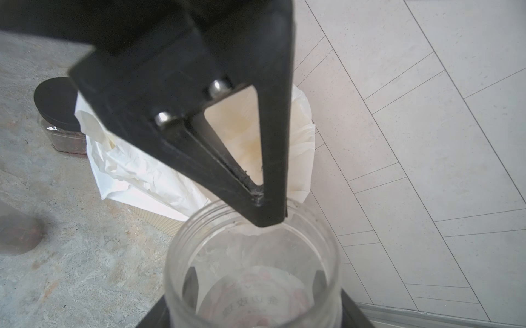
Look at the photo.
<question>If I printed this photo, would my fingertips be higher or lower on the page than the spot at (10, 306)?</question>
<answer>higher</answer>
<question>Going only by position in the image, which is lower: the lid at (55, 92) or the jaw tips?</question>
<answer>the jaw tips</answer>
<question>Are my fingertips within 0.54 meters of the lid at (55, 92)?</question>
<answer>yes</answer>
